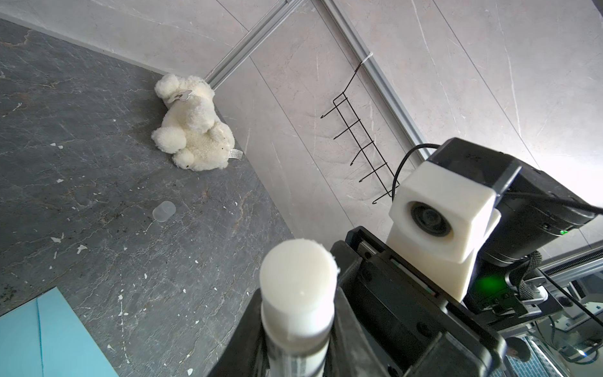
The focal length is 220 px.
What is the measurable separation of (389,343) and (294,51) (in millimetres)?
749

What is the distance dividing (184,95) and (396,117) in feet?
1.830

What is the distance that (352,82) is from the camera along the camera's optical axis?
65.8 centimetres

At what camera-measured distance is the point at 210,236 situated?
43.7 centimetres

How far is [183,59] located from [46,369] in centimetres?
66.0

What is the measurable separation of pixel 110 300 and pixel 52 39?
0.424 metres

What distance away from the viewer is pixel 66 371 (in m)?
0.211

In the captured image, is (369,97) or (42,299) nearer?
(42,299)

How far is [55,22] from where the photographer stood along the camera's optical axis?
1.192 ft

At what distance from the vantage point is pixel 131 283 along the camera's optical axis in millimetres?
288

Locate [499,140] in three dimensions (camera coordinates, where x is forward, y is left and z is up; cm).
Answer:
(58.8, -53.8, 12.4)

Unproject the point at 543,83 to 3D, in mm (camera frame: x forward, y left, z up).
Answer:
(540, -610, 248)

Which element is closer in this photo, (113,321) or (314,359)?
(314,359)

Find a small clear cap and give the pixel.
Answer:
(164,212)

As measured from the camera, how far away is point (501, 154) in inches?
3.74

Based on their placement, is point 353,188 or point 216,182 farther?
point 353,188

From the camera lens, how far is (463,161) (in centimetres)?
9.6

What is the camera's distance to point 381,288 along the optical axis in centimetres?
14.2
